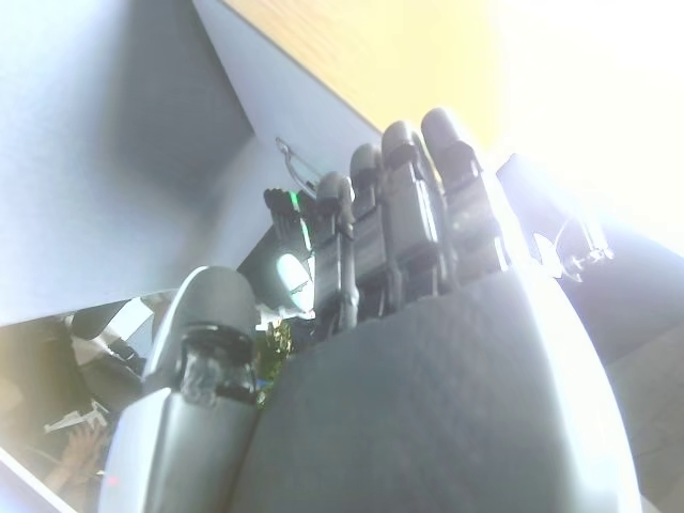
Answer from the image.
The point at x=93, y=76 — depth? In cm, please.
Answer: 25.1 centimeters
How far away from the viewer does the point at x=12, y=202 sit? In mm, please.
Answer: 267 millimeters
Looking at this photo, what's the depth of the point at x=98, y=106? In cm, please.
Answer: 27.1 centimeters
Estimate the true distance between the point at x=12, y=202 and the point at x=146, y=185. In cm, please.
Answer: 13.5 centimeters
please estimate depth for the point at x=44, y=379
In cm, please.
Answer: 198.0 centimeters
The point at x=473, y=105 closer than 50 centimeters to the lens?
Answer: yep
